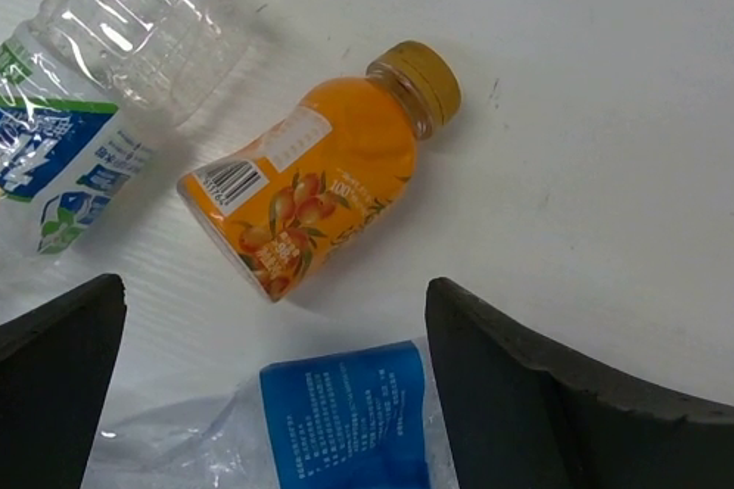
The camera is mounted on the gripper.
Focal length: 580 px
Q: After rotating the photo 90 degrees clockwise, is the orange bottle seen at column 289, row 198 higher or lower than the gold cap seen at column 414, row 61?
A: higher
Q: Answer true or false: the orange bottle seen at column 289, row 198 is to the right of the gold cap seen at column 414, row 61.
A: false
Q: Reading the picture as a north-up map, is the orange bottle seen at column 289, row 198 further north than the gold cap seen at column 414, row 61?
A: no
